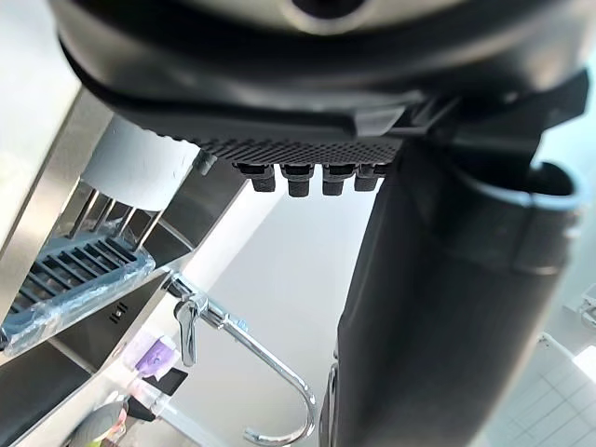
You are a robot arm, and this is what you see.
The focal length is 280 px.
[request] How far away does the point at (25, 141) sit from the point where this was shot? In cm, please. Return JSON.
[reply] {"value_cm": 11.5}
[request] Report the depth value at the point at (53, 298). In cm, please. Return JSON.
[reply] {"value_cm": 25.7}
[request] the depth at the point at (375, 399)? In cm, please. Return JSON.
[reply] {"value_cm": 6.1}
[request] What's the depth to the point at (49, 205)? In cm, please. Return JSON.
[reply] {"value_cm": 15.2}
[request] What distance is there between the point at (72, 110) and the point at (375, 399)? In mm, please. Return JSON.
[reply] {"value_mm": 168}
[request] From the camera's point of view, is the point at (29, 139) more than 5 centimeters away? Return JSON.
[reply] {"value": true}
